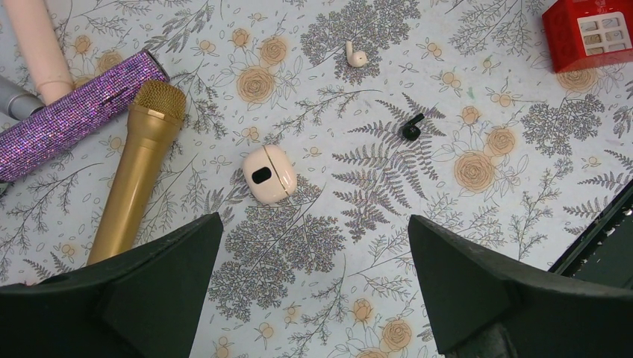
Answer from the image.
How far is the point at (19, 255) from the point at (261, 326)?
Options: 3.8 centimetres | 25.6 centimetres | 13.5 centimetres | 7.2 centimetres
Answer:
25.6 centimetres
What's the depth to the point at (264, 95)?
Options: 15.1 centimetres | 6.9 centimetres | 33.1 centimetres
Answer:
33.1 centimetres
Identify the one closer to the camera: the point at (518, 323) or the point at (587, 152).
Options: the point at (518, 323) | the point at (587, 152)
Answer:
the point at (518, 323)
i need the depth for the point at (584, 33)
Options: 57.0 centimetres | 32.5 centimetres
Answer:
32.5 centimetres
